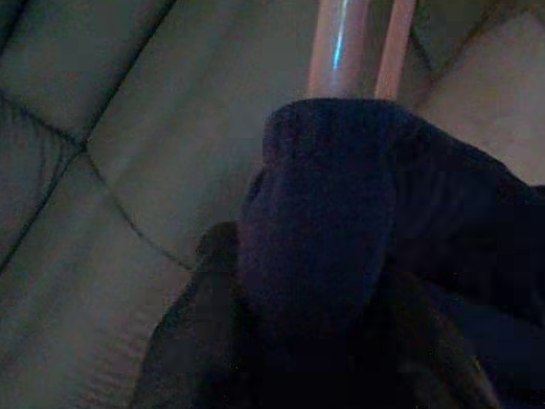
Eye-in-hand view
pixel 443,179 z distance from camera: 0.10 meters
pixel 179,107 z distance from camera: 0.63 meters
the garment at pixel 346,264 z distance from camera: 0.06 meters
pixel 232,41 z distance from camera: 0.60 meters
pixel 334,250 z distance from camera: 0.06 meters
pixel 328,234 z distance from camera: 0.06 meters
